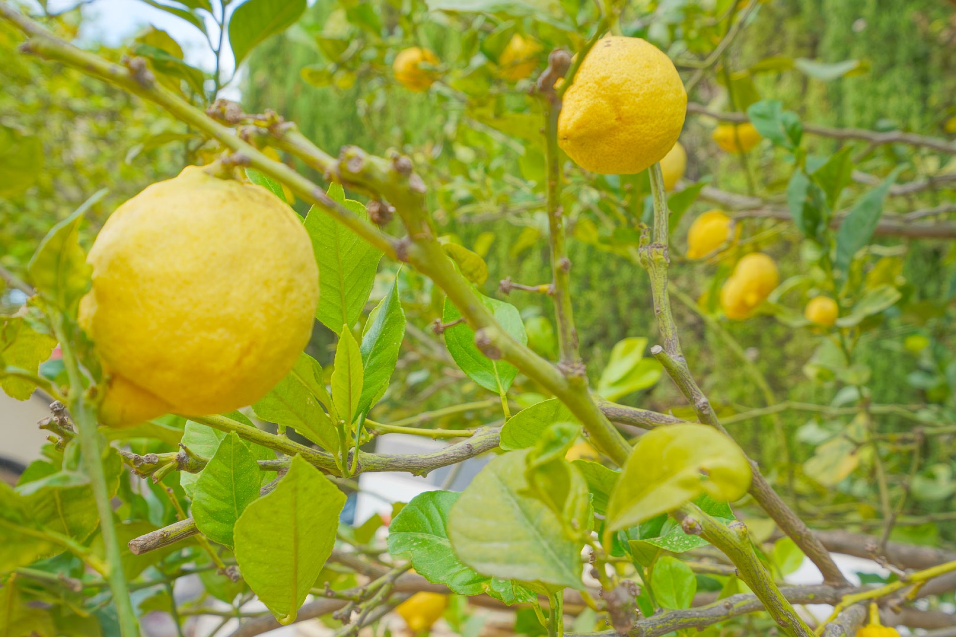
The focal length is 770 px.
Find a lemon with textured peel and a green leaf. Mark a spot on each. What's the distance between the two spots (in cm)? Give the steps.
Lemon with textured peel: at (198, 298), depth ≈ 27.3 cm
Green leaf: at (289, 538), depth ≈ 32.7 cm
Offset in the image plane ≈ 10.3 cm
Depth offset = 32.7 - 27.3 = 5.4 cm
Straight-line distance = √(offset in the image plane² + depth offset²) = √(10.3² + 5.4²) = 11.6 cm
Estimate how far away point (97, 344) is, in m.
0.277
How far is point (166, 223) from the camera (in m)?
0.273
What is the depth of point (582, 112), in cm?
41.9
